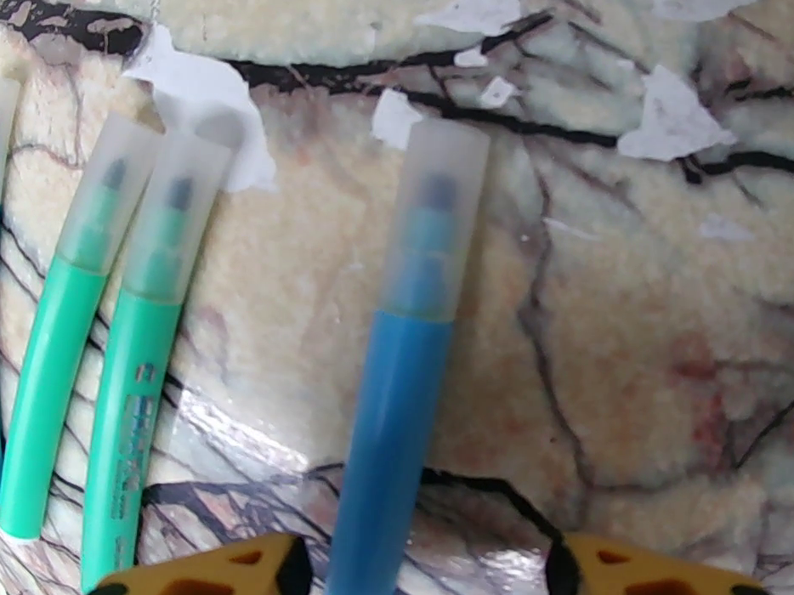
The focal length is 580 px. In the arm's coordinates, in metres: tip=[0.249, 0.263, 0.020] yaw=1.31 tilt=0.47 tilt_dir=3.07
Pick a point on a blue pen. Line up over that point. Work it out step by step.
Blue pen: pixel (394, 372)
Going straight down, the gripper lands at: (453, 468)
Error right in the picture ≈ -0.011 m
Error up in the picture ≈ 0.024 m
Picture right, in the arm's axes = (cos(yaw), sin(yaw)) = (cos(1.31), sin(1.31)) = (0.258, 0.966)
Picture up, in the arm's axes = (-sin(yaw), cos(yaw)) = (-0.966, 0.258)
Move = error right × picture right + error up × picture up = -0.011 × (0.258, 0.966) + 0.024 × (-0.966, 0.258) = (-0.026, -0.004) m
Goal = tip + move = (0.249, 0.263) + (-0.026, -0.004) = (0.223, 0.259) m
Length of the move = √((-0.026)² + (-0.004)²) = 0.026 m
Lined up before moving (within 0.02 m)? 0.026 ≥ 0.02, so no
